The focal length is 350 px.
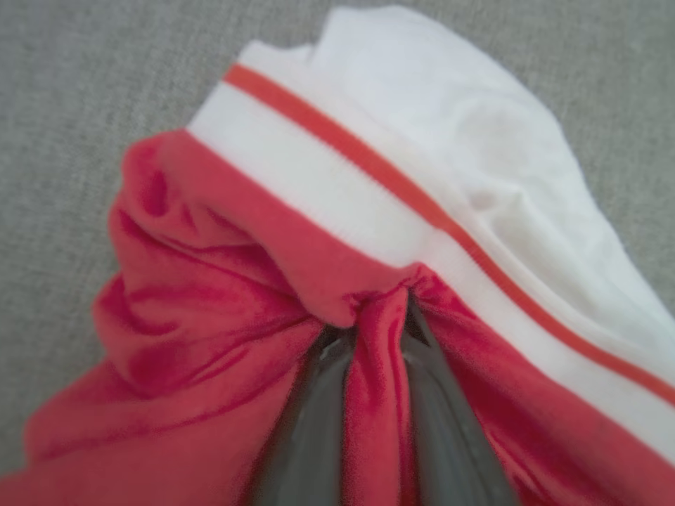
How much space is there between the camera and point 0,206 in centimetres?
9.3

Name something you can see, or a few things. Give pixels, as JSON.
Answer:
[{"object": "red garment", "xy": [207, 315]}]

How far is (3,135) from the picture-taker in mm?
96

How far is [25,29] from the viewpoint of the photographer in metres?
0.10

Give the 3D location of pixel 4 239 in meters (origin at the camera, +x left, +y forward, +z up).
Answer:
(0.083, 0.091, 0.003)

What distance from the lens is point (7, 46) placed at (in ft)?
0.33

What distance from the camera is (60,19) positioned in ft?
0.34

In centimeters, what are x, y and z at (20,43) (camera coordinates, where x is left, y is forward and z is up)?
(9.1, 10.1, 6.0)

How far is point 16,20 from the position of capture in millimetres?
103

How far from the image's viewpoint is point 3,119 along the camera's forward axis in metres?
0.10

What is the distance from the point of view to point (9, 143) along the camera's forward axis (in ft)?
0.31
